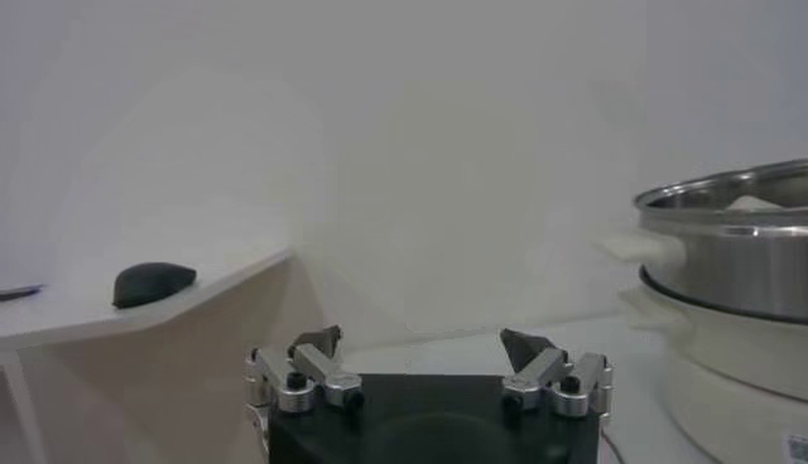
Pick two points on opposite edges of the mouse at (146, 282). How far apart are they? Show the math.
Physical size ≈ 9.4 cm
Opposite edges: (113, 291), (194, 271)
Size in the image = √((194 − 113)² + (291 − 271)²) = 83 px
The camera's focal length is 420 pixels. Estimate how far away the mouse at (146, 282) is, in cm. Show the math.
Distance = focal length × physical size ÷ size in the image = 420 × 9.4 ÷ 83 = 47.6 cm
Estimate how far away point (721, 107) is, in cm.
59.4
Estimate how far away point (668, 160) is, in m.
0.620
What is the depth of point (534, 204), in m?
0.664
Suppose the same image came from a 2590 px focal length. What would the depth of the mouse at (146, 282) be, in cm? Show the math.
Distance = focal length × physical size ÷ size in the image = 2590 × 9.4 ÷ 83 = 293.3 cm
